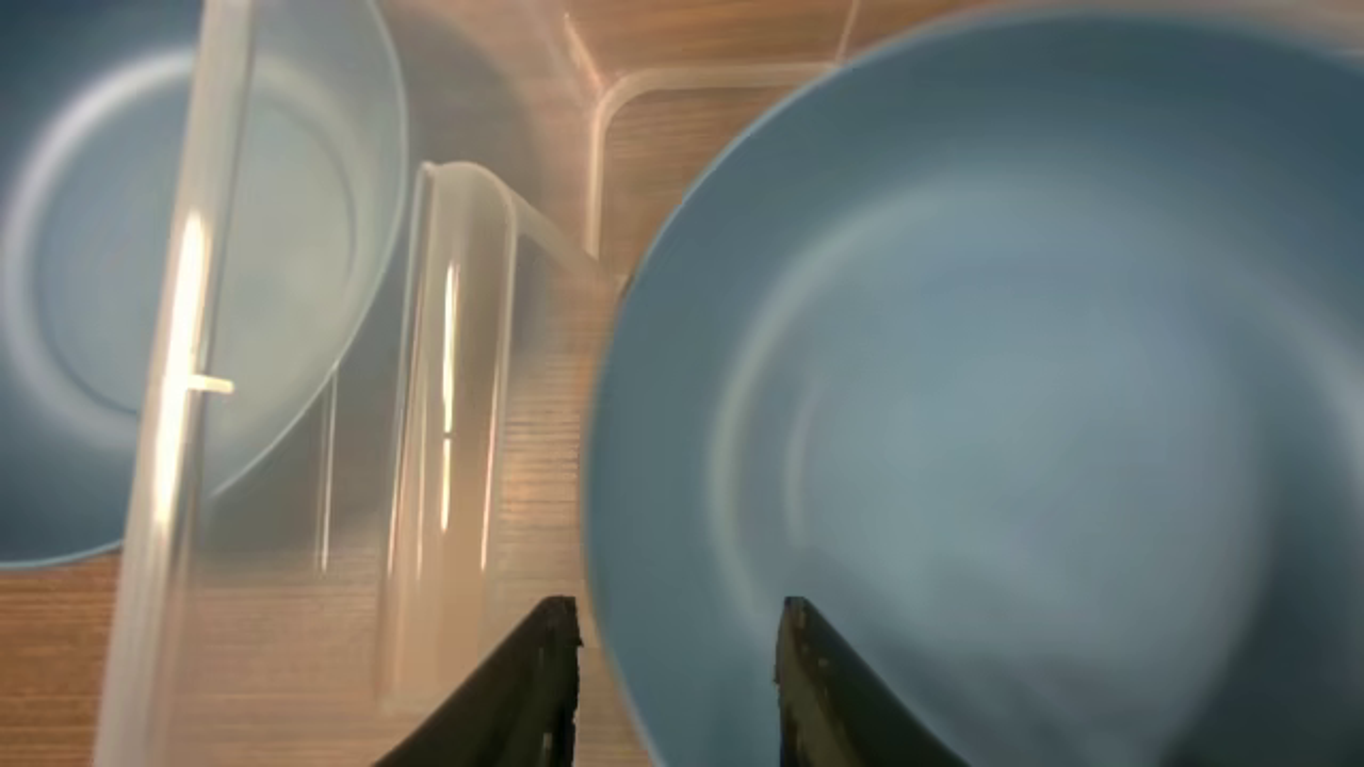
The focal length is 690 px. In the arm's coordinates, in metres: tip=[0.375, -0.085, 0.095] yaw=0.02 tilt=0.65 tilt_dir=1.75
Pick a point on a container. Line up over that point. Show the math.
Container: pixel (329, 584)
Where the gripper would land: (723, 570)
Offset right in the picture ≈ -0.122 m
Offset up in the picture ≈ -0.007 m
Picture right, in the arm's axes = (cos(yaw), sin(yaw)) = (cos(0.02), sin(0.02)) = (1.000, 0.020)
Picture up, in the arm's axes = (-sin(yaw), cos(yaw)) = (-0.020, 1.000)
Move = offset right · picture right + offset up · picture up = -0.122 · (1.000, 0.020) + (-0.007) · (-0.020, 1.000) = (-0.122, -0.009) m
New position = tip + move = (0.375, -0.085) + (-0.122, -0.009) = (0.253, -0.094) m
Distance to move = √((-0.122)² + (-0.009)²) = 0.122 m
Lined up before moving (within 0.02 m)? 0.122 ≥ 0.02, so no
